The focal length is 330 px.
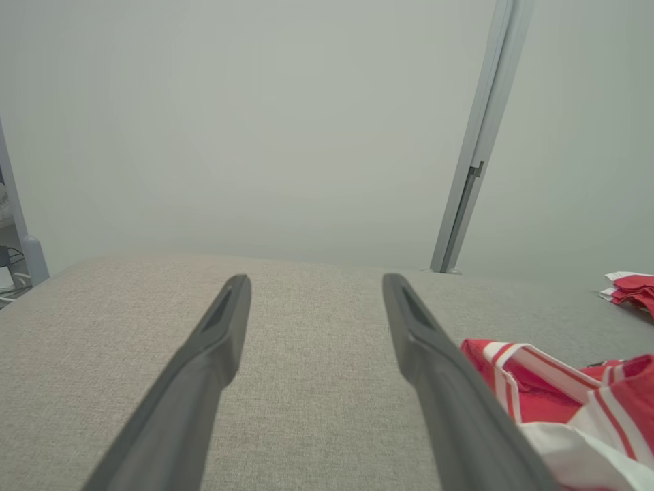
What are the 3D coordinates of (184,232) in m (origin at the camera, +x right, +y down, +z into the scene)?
(-0.340, -0.030, 0.791)

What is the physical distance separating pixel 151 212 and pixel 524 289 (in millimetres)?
768

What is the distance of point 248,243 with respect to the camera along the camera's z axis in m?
0.804

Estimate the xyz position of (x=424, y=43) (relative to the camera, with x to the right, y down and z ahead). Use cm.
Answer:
(18.9, -39.3, 65.7)

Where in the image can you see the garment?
[603,402]

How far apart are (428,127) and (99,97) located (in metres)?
0.687

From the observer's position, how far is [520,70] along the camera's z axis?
26.61 inches

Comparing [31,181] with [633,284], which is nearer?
[633,284]

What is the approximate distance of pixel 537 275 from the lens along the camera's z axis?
845 mm

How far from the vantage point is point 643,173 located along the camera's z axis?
2.453ft

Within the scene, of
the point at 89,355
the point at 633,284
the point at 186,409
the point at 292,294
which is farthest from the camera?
the point at 633,284

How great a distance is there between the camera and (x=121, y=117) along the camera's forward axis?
0.696 m

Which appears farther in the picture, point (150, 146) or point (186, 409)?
point (150, 146)

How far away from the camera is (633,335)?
1.234 ft

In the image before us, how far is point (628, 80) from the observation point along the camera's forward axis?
26.68 inches

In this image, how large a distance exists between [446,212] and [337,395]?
0.624 metres

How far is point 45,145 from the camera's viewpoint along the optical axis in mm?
713

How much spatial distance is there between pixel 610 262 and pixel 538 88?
0.487 metres
